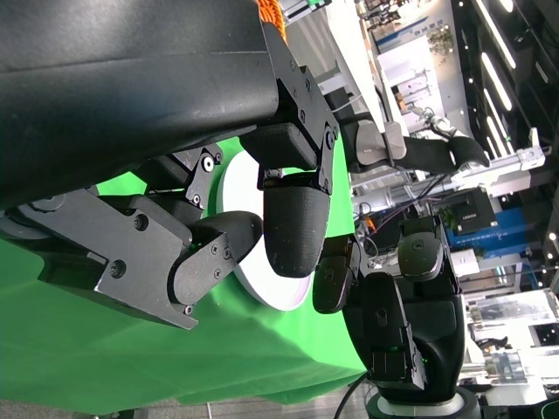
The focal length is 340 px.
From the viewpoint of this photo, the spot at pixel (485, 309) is five feet away.
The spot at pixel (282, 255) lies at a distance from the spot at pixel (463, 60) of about twenty-one feet.
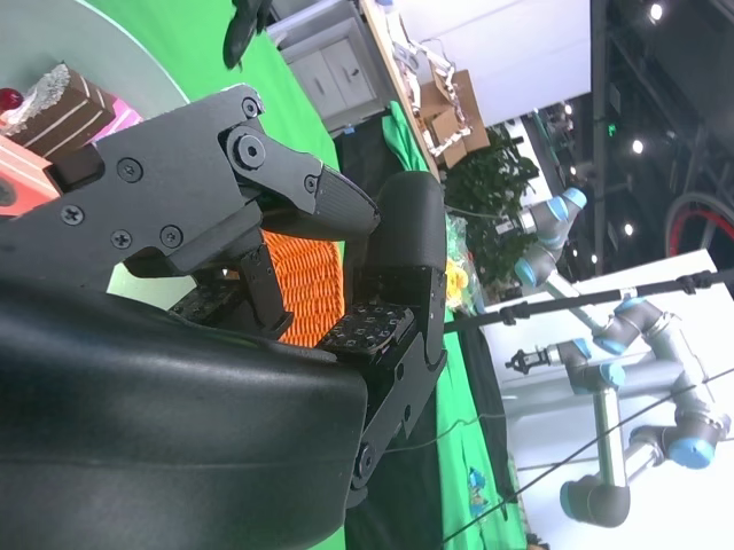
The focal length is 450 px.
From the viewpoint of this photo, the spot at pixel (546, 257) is five feet away.
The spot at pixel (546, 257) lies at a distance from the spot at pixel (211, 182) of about six feet.
